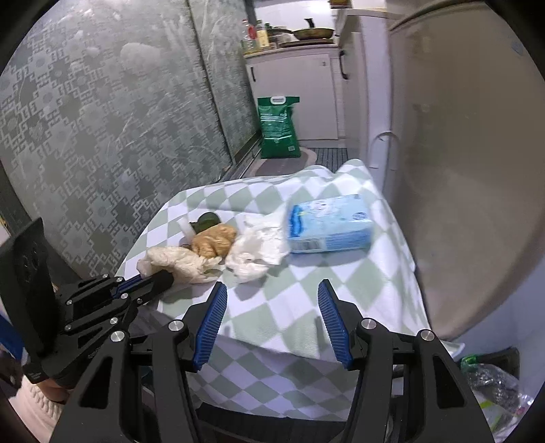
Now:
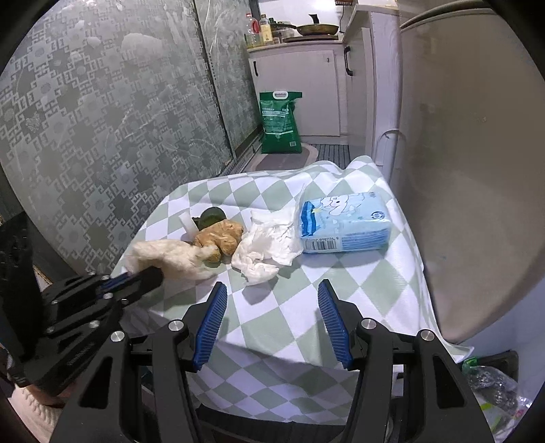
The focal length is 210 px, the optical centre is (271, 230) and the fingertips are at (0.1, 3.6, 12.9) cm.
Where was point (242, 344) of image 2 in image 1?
[232, 335]
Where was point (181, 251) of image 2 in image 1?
[184, 255]
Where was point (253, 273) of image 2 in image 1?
[244, 272]
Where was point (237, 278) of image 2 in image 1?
[230, 277]
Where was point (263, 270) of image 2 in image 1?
[252, 269]
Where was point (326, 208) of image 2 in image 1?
[313, 210]
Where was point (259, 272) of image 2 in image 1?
[248, 271]
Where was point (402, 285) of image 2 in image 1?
[384, 282]
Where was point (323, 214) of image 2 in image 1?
[309, 217]
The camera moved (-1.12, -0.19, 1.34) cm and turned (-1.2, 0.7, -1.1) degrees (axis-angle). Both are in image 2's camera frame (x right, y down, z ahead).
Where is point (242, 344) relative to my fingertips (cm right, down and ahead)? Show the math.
In image 1: (232, 335)
Lens distortion: large, but it mostly cancels out here
Without the rotation = (232, 335) rotated by (1.2, -0.7, 1.1) degrees = (228, 329)
Shift in y = 329 - 344 = -15 px
Pixels from centre = 329 - 230 = 99 px
Depth = (focal length * move down - pixels from centre * move ahead) / shift = (210 * (-0.19) - 99 * 1.34) / (-15) = (-39.9 - 132.66) / (-15) = -172.56 / (-15) = 11.5 cm
Right of the camera ~ -1.8 cm
Down from the camera ~ 7.0 cm
From the fingertips = (right, down, depth) - fingertips = (-1.8, 7.0, 11.5) - (0.1, 3.6, 12.9) = (-1.9, 3.4, -1.4) cm
Would the fingertips close on that exact spot? no
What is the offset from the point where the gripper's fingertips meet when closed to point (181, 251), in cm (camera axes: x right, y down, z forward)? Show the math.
In image 1: (184, 255)
Lens distortion: small
Without the rotation = (184, 255) rotated by (1.2, -0.7, 1.1) degrees = (181, 249)
Shift in y = 249 - 251 = -2 px, too small to triangulate
Depth by eye ~ 14.1 cm
Right of the camera ~ -6.5 cm
Down from the camera ~ 1.6 cm
From the fingertips = (right, down, depth) - fingertips = (-6.5, 1.6, 14.1) - (0.1, 3.6, 12.9) = (-6.6, -2.0, 1.2) cm
Would the fingertips close on that exact spot? no
